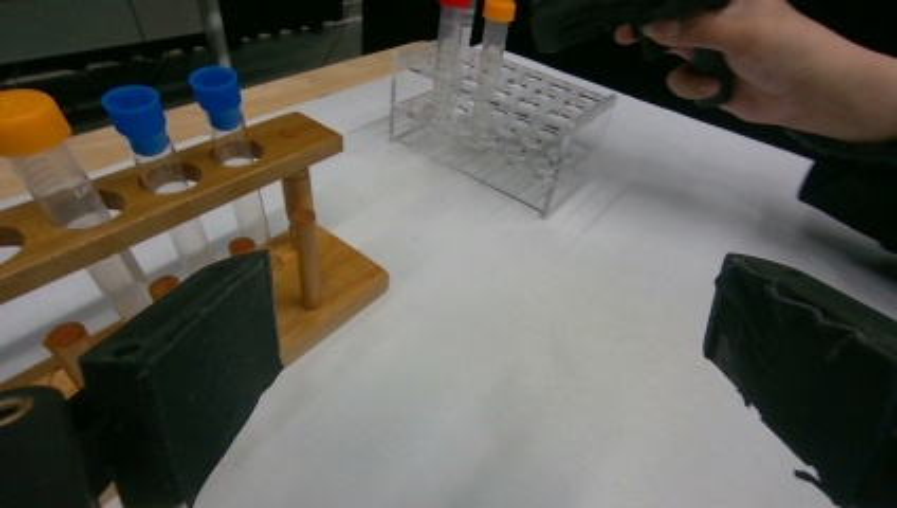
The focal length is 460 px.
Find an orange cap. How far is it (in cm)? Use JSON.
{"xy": [34, 130], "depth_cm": 13.1}
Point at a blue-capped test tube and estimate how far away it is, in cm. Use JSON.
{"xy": [132, 104], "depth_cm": 15.4}
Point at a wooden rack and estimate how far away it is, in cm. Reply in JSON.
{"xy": [295, 142], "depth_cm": 21.2}
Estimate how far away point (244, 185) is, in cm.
19.0
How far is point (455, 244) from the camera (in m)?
0.305
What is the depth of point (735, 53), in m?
0.268
